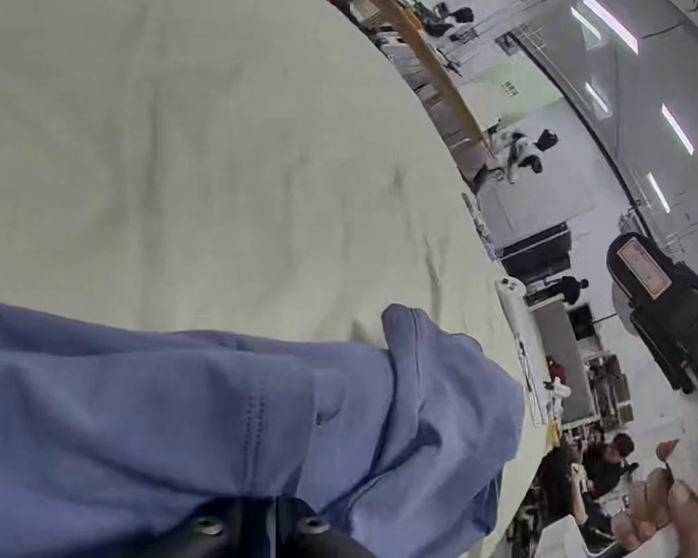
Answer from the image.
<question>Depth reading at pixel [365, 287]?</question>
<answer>0.241 m</answer>
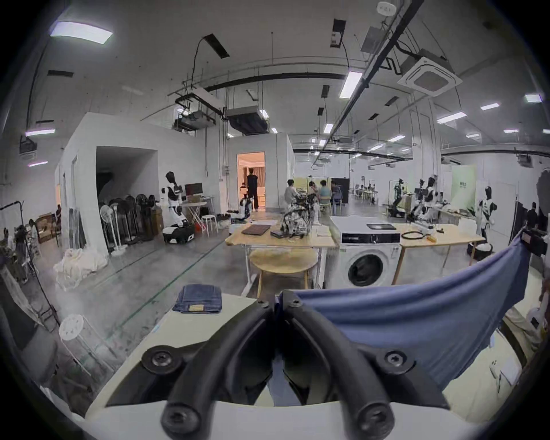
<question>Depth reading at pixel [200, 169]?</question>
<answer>5.484 m</answer>
